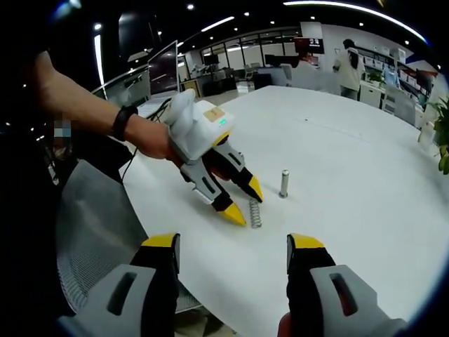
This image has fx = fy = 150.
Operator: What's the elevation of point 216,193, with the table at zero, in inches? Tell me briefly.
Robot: Its height is 2.6 inches.
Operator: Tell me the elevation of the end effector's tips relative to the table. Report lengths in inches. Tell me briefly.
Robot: I'd estimate 3.7 inches.
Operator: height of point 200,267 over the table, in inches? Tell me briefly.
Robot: Its height is 0.0 inches.
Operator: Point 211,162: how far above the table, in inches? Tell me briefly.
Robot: It's 3.3 inches up.
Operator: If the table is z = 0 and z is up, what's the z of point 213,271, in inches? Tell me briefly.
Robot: Its height is 0.0 inches.
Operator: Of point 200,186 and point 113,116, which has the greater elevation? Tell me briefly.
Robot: It's point 113,116.
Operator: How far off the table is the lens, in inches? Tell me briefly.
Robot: The camera is at 8.7 inches.
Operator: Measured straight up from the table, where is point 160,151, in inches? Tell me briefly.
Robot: Its height is 5.2 inches.
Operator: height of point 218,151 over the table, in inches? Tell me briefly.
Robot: Its height is 4.0 inches.
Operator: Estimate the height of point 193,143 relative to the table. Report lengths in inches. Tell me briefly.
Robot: It's 5.9 inches up.
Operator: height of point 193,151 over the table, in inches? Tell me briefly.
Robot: Its height is 5.5 inches.
